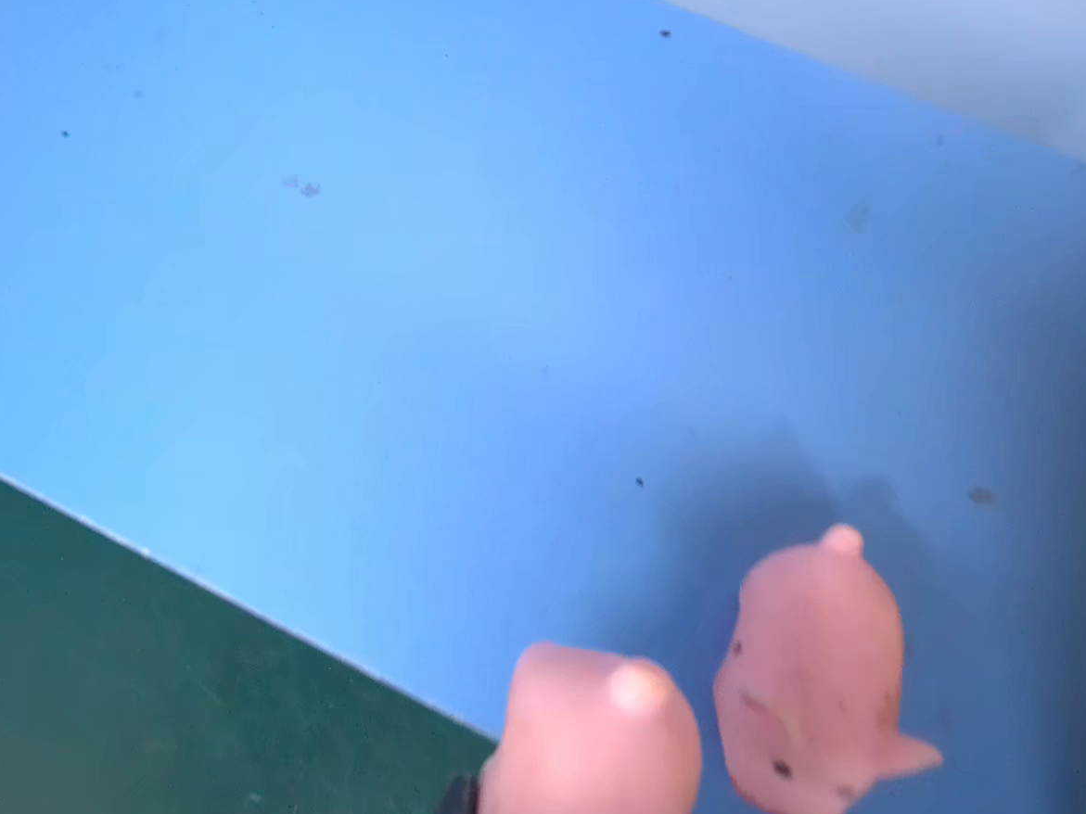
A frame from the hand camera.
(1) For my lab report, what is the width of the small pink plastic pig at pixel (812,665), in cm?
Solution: 3.5 centimeters
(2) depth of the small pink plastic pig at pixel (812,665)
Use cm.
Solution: 11.3 centimeters
